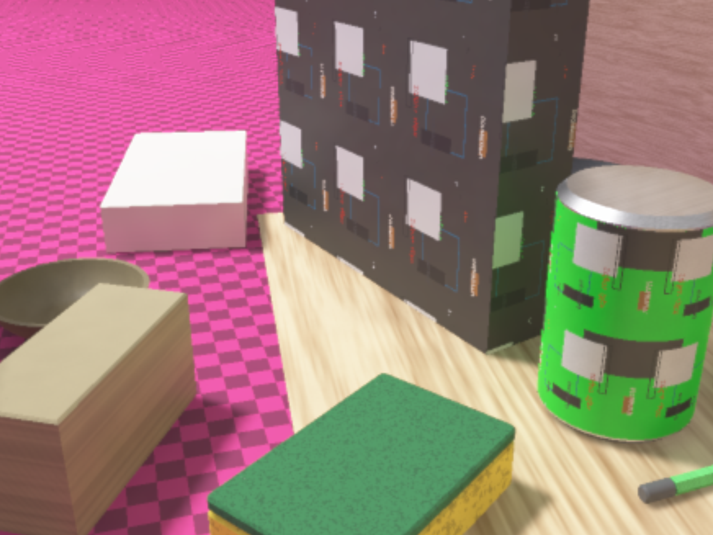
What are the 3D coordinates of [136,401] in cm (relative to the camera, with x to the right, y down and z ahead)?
(-9.2, 5.6, 35.3)

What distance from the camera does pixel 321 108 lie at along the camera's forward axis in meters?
0.53

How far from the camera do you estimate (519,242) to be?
1.399 feet

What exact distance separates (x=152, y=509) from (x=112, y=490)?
0.02 m

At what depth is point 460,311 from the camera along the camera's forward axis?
17.88 inches

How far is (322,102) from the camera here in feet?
1.73

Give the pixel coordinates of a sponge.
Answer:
(362, 503)

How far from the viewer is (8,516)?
324mm

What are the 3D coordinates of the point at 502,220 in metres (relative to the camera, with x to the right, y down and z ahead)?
(0.073, -0.024, 0.414)

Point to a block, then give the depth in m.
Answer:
[74,413], 0.308 m

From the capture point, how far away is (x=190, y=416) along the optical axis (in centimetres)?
39.8

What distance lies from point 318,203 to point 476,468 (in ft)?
0.94

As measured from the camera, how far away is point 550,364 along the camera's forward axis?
0.38 metres

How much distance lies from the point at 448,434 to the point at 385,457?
2.9cm

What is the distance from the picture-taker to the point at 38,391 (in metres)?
0.32

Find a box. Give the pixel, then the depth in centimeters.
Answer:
(179, 193), 57.9 centimeters

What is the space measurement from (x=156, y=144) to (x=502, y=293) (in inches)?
14.45
